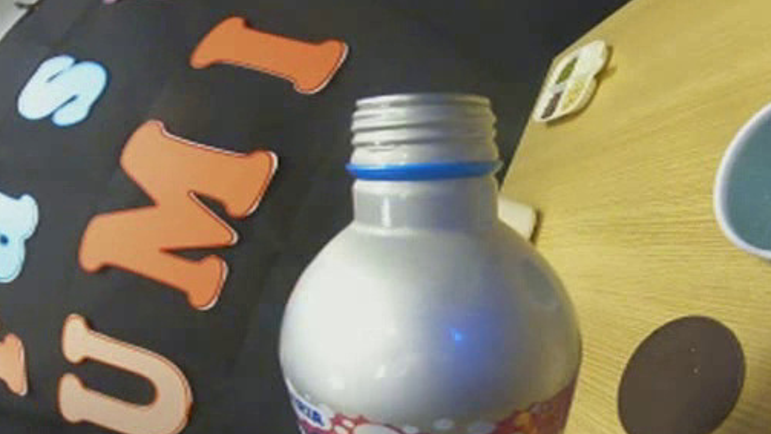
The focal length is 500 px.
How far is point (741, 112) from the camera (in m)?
0.21
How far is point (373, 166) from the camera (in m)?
0.09
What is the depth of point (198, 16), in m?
0.59
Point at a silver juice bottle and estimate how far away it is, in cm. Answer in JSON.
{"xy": [429, 348], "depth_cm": 8.5}
